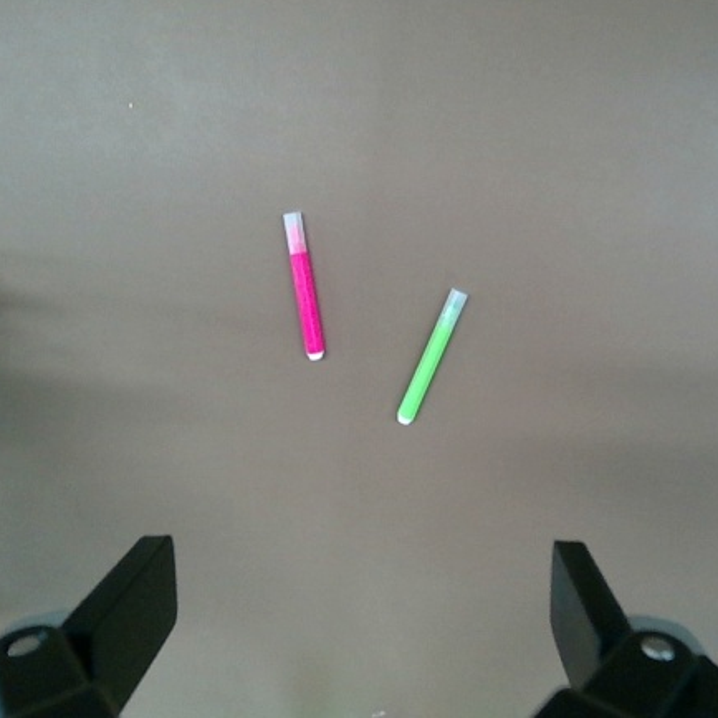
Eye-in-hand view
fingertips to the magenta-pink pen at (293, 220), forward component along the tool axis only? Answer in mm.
approx. 416 millimeters
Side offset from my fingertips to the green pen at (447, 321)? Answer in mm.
right by 46 millimeters
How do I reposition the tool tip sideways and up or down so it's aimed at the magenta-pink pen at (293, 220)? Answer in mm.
left by 90 millimeters, up by 103 millimeters
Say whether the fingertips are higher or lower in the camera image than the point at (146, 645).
higher
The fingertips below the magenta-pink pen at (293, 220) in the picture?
yes
